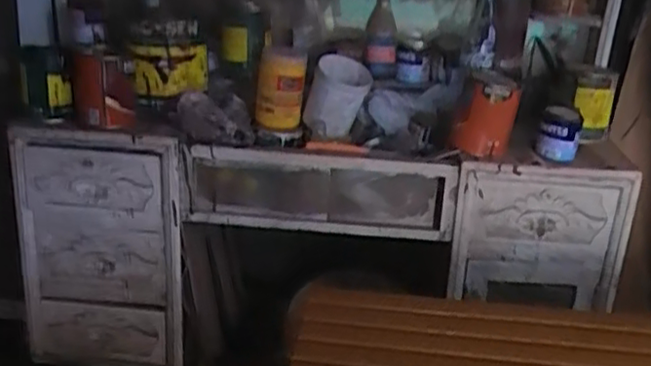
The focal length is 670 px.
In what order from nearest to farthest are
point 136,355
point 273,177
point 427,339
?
point 427,339, point 273,177, point 136,355

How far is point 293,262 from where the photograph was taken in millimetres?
1346

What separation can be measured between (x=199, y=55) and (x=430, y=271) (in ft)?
1.970

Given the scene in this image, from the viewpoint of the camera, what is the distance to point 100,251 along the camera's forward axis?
1271mm

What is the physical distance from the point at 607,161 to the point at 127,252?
90.0cm

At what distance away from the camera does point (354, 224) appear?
4.078 ft

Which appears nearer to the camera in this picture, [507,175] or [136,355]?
[507,175]

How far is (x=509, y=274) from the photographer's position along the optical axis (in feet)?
4.101

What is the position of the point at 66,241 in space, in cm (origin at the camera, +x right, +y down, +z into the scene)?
(-48.7, 11.1, 126.7)

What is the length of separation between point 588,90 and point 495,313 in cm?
61.7

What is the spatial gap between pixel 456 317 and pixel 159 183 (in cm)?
68.5

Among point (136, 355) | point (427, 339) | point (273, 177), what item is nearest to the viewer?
point (427, 339)

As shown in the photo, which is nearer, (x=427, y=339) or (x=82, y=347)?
(x=427, y=339)

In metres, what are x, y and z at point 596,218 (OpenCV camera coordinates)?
(0.480, 0.063, 1.189)

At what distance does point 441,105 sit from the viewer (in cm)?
133.2

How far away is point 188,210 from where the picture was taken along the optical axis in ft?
4.040

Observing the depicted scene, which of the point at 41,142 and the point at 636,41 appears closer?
the point at 41,142

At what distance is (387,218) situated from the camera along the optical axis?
49.02 inches

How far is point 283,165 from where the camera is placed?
116.1 centimetres

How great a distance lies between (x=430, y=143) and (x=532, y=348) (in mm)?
660

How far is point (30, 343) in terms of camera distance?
131.3cm

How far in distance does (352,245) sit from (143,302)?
422mm

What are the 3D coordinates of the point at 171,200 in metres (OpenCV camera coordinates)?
(-0.275, 0.030, 1.199)
